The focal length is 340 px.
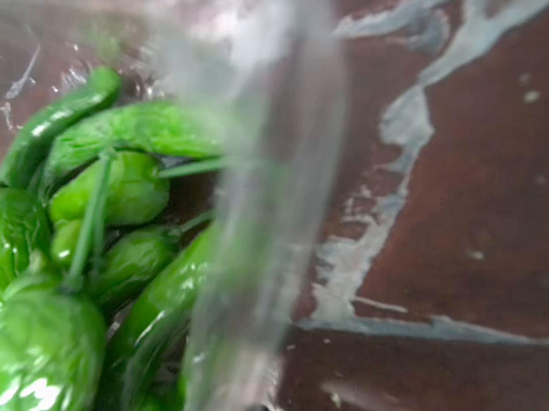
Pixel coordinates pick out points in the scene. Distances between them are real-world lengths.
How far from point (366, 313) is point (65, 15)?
0.137 m

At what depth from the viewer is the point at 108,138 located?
0.309 ft

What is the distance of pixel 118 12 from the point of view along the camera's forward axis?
108 mm

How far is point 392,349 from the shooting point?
0.091 metres

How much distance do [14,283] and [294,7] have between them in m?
0.098

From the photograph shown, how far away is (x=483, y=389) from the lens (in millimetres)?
86

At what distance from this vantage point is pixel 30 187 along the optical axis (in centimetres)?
10.2

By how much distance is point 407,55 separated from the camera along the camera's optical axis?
8.4cm

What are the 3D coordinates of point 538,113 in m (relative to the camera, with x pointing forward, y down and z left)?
(0.079, -0.015, -0.046)

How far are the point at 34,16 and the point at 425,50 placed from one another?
0.137 metres

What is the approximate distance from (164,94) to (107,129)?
2.1 centimetres

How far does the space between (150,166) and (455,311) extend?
0.080 meters

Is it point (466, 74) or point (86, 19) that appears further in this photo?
point (86, 19)

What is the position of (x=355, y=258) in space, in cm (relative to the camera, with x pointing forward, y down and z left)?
(9.2, 1.2, -1.8)

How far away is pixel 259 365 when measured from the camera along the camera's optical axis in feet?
0.334

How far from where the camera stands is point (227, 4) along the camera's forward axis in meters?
0.096

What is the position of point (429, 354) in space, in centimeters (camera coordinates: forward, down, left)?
(8.9, 3.2, -3.4)

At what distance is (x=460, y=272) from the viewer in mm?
85

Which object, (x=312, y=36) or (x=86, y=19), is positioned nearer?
(x=312, y=36)
